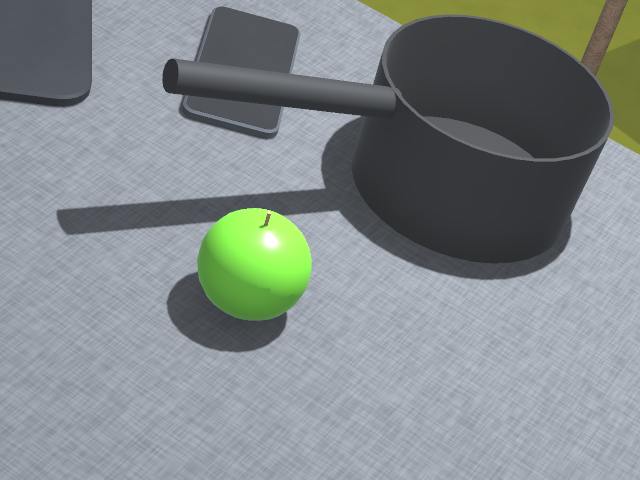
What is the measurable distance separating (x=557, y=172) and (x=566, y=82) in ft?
0.42

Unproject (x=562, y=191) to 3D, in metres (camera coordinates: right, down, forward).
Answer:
(0.167, -0.033, 1.117)

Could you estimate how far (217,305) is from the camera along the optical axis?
1.02 m

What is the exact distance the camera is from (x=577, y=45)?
2.92m

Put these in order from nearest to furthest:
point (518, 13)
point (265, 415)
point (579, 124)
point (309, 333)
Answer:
point (265, 415) < point (309, 333) < point (579, 124) < point (518, 13)

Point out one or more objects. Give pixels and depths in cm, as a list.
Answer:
- pot [468,100]: 124.7 cm

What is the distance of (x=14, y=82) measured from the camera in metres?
1.15

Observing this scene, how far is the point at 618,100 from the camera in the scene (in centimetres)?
281.5

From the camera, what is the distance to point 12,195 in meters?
1.07

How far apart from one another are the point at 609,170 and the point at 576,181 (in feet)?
0.50

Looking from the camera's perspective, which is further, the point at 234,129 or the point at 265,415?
the point at 234,129

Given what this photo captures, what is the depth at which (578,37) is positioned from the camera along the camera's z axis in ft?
9.66

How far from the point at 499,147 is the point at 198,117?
235 millimetres

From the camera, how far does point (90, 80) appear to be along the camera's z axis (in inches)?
46.24

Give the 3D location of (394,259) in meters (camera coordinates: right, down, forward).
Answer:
(0.051, 0.013, 1.120)

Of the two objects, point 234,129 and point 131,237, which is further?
point 234,129

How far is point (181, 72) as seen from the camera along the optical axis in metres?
1.01

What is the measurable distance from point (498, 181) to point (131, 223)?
0.25 m
